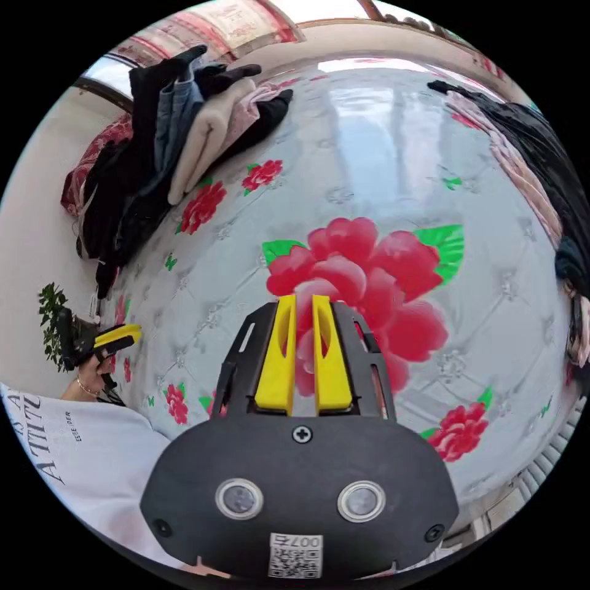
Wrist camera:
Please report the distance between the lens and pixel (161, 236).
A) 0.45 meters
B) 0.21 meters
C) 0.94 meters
A)

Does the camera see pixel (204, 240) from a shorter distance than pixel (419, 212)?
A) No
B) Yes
A)

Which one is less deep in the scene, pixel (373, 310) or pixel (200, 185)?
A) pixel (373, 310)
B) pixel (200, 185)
A)

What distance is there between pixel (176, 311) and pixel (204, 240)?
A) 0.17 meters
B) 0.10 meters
A)

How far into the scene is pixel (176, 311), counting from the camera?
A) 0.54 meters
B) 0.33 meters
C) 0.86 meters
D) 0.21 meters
B)

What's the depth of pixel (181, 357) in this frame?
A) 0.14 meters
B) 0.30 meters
B)

